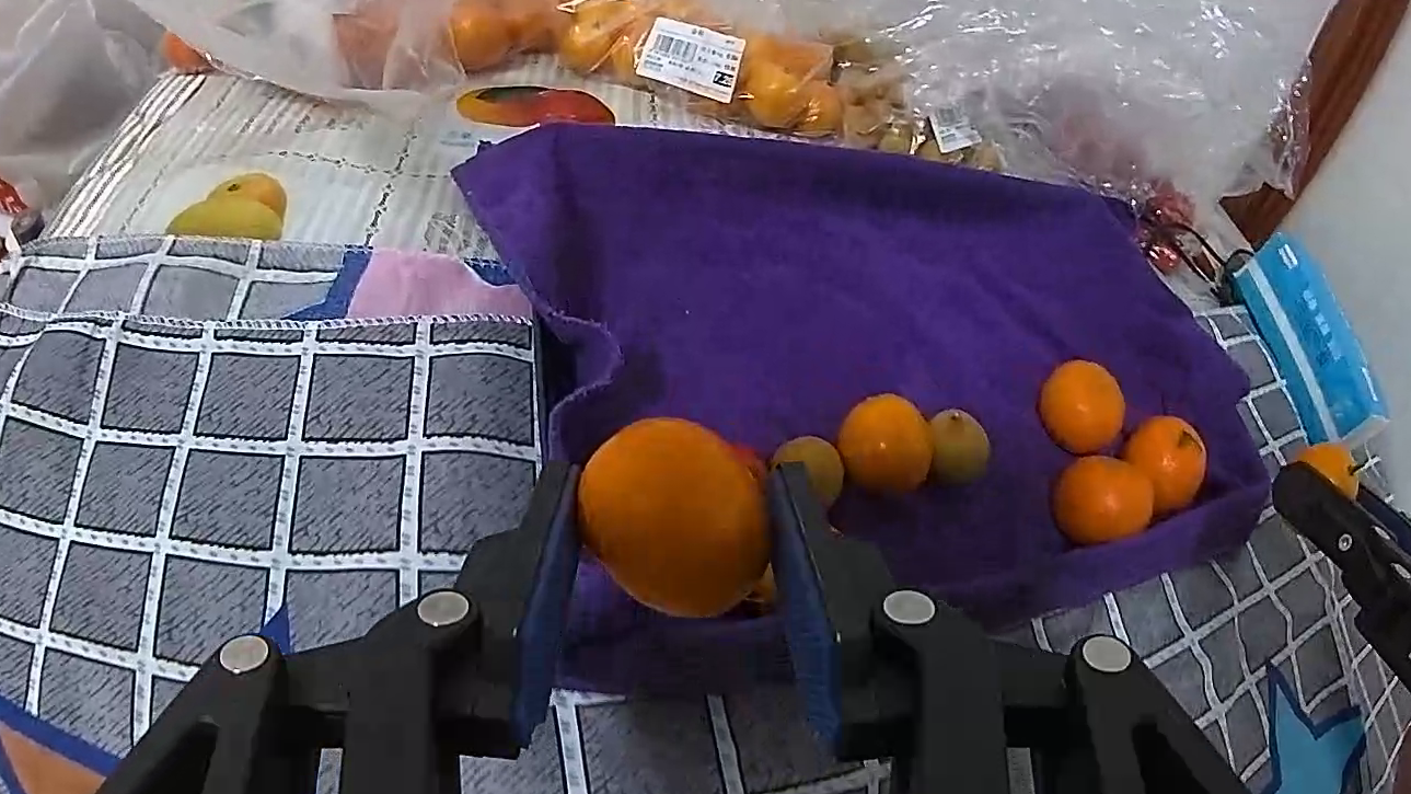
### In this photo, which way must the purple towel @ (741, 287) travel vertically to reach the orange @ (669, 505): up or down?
Down.

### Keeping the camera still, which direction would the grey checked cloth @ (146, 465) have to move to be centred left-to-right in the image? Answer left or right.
Right.

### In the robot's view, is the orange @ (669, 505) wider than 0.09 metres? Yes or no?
No.

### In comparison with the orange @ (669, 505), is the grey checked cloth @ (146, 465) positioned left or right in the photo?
Left.

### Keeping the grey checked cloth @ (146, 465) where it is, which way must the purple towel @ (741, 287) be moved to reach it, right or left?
Left.

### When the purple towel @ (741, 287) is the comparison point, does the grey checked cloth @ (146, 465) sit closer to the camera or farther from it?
Closer.

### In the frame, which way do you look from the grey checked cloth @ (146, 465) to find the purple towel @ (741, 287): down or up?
Up.

